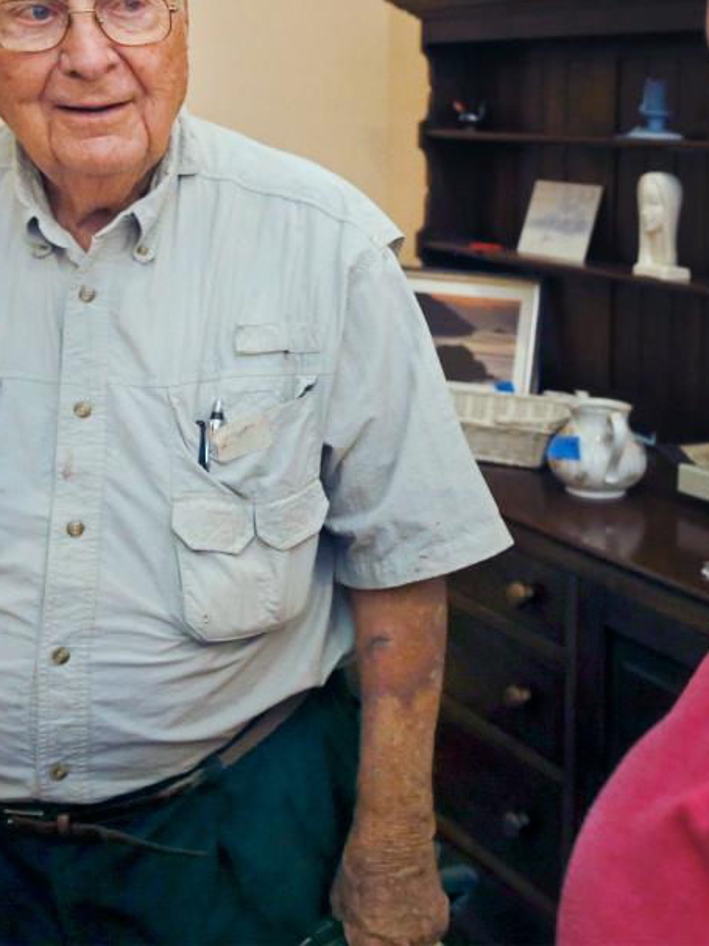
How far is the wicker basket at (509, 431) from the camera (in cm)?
262.3
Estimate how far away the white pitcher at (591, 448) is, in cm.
240.6
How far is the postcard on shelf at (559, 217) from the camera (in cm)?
281.1
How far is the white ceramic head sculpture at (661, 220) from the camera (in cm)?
249.6
